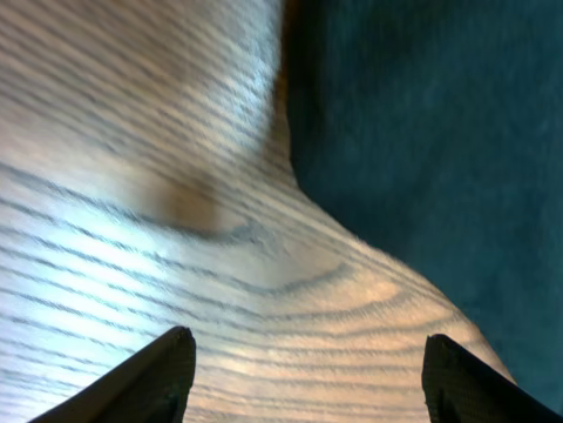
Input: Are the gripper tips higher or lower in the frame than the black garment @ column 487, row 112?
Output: The gripper tips are lower in the frame.
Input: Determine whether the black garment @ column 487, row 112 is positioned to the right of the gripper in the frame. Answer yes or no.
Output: Yes
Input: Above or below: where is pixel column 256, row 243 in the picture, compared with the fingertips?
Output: Pixel column 256, row 243 appears above the fingertips in the picture.
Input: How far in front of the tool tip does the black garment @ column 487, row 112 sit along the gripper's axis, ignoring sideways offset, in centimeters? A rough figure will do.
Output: The black garment @ column 487, row 112 is 5 centimeters ahead.
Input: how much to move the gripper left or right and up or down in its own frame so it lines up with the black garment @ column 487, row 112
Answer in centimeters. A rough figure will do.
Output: The gripper should go 6 centimeters to the right and 5 centimeters up.
